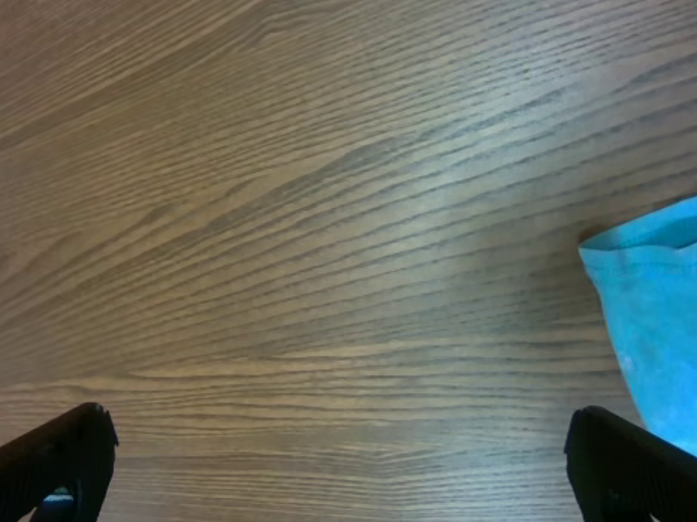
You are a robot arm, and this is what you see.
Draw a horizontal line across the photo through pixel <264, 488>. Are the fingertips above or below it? above
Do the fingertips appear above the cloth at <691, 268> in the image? no
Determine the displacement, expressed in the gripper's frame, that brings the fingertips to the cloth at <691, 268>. 6.5 in to the right, then 1.1 in down, then 5.2 in forward
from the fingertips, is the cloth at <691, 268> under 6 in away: no
